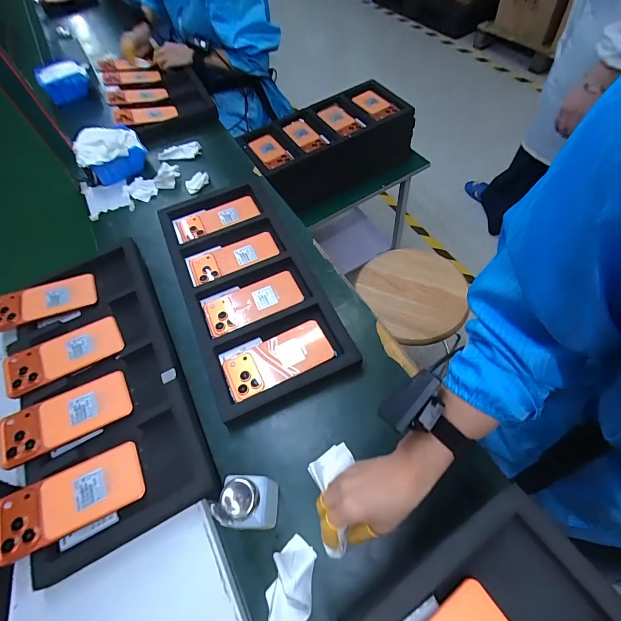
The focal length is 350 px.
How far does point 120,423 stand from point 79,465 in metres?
0.069

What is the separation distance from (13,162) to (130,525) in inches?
28.76

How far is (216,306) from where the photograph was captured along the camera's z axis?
0.641 metres

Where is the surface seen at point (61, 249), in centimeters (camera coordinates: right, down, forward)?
(-52.0, -12.8, 73.5)

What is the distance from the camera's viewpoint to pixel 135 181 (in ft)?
2.772

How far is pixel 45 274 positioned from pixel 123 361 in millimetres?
326

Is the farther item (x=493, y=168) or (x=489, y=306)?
(x=493, y=168)

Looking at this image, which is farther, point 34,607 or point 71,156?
point 71,156

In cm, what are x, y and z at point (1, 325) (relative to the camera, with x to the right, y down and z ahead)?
(-51.4, 2.5, 58.6)

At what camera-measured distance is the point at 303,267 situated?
0.683 meters

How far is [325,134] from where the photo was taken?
104.4 cm

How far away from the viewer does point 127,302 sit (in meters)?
0.613

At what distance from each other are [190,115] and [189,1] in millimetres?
284

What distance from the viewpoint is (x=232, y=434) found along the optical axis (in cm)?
52.1

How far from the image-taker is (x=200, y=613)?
1.331 feet

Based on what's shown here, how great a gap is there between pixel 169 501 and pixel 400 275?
0.853 metres

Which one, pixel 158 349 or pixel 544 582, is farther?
pixel 158 349

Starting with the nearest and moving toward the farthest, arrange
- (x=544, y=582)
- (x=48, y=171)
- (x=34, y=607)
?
(x=544, y=582), (x=34, y=607), (x=48, y=171)

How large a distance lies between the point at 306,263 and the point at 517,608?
0.553 m

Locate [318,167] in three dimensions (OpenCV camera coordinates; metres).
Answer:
(0.023, -0.418, 1.033)

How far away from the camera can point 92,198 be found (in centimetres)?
82.6

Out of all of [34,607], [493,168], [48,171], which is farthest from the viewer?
[493,168]

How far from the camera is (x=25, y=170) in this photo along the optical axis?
2.382ft
